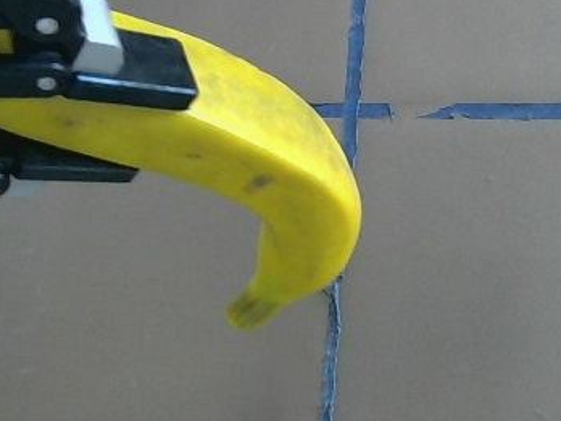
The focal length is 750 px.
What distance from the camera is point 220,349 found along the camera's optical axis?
427 millimetres

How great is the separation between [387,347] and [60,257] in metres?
0.208

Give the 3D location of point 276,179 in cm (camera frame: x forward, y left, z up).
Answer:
(21.9, 0.1, 0.9)

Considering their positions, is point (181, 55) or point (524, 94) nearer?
point (181, 55)

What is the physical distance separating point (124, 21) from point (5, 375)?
1.064 ft

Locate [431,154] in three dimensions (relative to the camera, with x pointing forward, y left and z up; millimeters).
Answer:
(429, -87, 33)

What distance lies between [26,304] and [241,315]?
0.647 feet

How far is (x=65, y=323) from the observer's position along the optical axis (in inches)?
17.80

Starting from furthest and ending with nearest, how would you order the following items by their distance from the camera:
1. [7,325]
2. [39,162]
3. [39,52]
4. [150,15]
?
[150,15]
[7,325]
[39,162]
[39,52]

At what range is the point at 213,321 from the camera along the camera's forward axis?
43.2 cm

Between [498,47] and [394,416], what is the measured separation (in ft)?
0.717

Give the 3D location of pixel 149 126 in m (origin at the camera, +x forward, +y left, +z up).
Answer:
(0.191, 0.034, 0.022)

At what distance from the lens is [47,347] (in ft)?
1.479

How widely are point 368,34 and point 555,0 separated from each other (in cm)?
11.1

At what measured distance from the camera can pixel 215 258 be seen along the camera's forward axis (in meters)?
0.441

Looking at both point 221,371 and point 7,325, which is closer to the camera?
point 221,371

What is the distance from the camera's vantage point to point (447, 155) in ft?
1.401

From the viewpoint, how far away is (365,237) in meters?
0.425

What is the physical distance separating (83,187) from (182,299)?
101 millimetres

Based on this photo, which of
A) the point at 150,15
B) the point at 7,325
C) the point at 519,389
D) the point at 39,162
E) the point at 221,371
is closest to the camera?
the point at 39,162

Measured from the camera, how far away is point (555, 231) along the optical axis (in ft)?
1.324

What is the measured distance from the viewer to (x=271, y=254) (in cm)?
26.0
